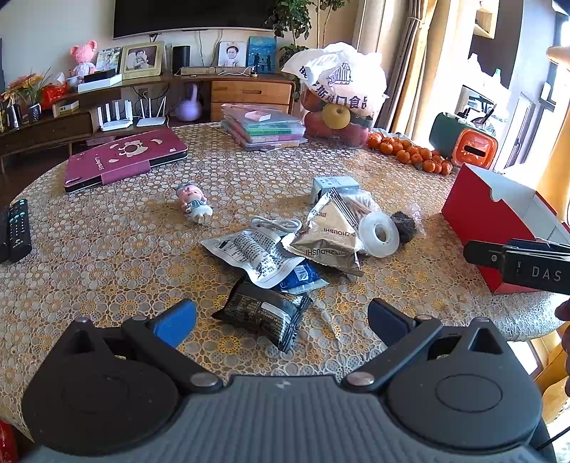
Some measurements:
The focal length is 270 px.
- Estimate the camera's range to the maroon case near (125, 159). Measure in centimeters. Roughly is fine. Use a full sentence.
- Relative to the camera, the maroon case near (125, 159) sits at a depth of 43 centimeters.
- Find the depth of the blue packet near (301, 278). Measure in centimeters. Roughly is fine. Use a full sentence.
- From where the picture was taken, the blue packet near (301, 278) is about 27 centimeters away.
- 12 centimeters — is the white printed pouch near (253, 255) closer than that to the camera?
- No
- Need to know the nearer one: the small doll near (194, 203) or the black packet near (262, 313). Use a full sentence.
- Depth-wise, of the small doll near (194, 203) and the black packet near (262, 313), the nearer is the black packet.
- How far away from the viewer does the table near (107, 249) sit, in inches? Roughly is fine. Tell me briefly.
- The table near (107, 249) sits 11 inches from the camera.
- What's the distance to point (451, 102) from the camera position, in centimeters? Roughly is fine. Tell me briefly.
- The z-distance from the camera to point (451, 102) is 136 centimeters.
